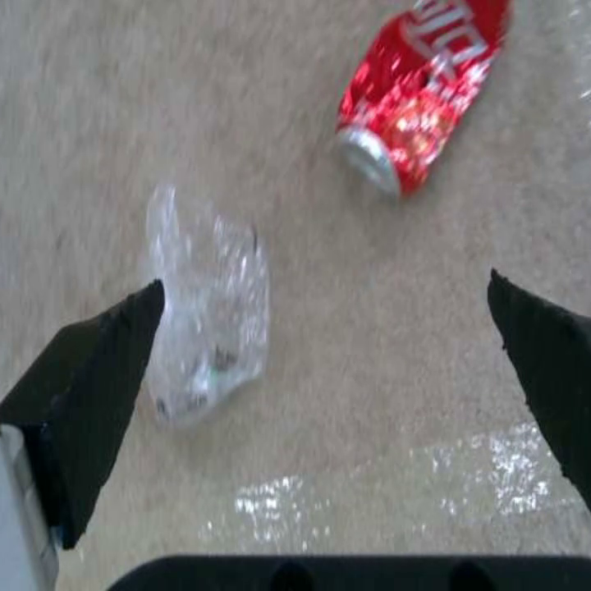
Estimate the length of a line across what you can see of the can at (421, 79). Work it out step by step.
Physical size ≈ 7.4 cm
Edge pixels: (369, 47), (468, 108)
Size in pixels = sqrt((468 - 369)^2 + (108 - 47)^2) = 116 px
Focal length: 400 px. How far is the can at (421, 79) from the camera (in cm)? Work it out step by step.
Distance = focal length * physical size / size in pixels = 400 * 7.4 / 116 = 25.5 cm
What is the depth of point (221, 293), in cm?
31.8
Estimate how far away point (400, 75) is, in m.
0.265
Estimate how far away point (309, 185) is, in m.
0.314
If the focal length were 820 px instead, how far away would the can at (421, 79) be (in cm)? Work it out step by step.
Distance = focal length * physical size / size in pixels = 820 * 7.4 / 116 = 52.3 cm
